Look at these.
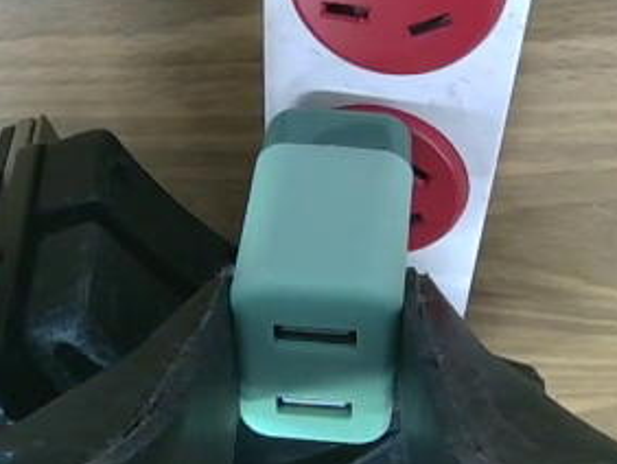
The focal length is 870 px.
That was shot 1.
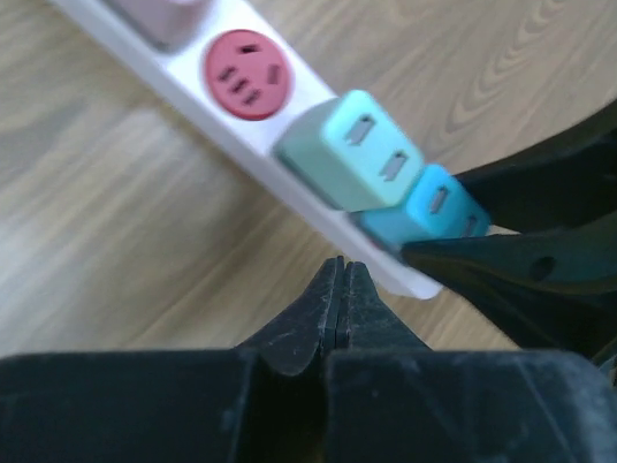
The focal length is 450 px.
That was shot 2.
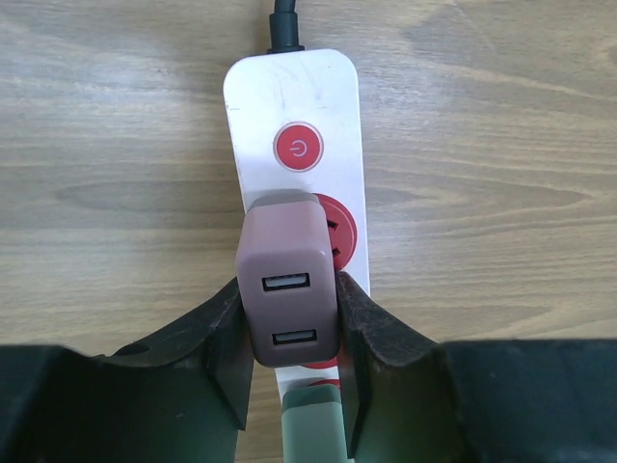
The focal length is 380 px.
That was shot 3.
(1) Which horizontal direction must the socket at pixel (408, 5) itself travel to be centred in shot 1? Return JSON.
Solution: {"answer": "left"}
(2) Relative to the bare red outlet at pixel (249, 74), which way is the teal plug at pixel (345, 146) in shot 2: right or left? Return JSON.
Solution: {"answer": "right"}
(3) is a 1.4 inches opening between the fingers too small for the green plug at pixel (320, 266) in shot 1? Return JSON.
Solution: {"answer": false}
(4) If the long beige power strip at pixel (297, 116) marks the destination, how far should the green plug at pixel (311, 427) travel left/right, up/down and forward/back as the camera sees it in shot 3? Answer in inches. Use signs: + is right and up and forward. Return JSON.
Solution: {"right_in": -0.2, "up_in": 4.5, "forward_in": -1.0}
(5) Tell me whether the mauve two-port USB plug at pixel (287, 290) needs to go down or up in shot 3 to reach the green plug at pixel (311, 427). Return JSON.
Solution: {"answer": "down"}
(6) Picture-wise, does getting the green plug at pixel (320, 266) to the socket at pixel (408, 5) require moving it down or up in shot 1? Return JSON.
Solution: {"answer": "up"}
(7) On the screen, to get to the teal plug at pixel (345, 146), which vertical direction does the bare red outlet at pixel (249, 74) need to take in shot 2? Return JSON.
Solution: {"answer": "down"}
